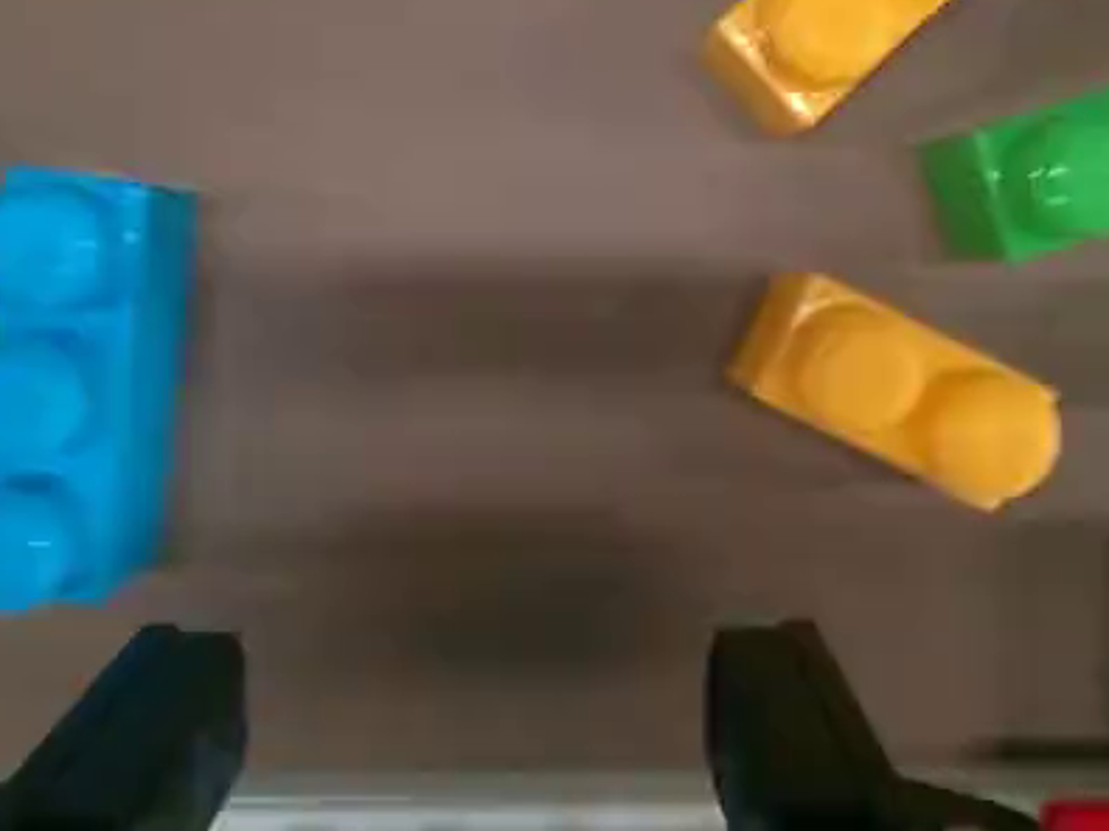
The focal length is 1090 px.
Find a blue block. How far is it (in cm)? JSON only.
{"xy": [80, 254], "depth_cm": 21.8}
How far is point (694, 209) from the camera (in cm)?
27.5
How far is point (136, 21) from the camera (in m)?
0.269
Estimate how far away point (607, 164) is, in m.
0.274
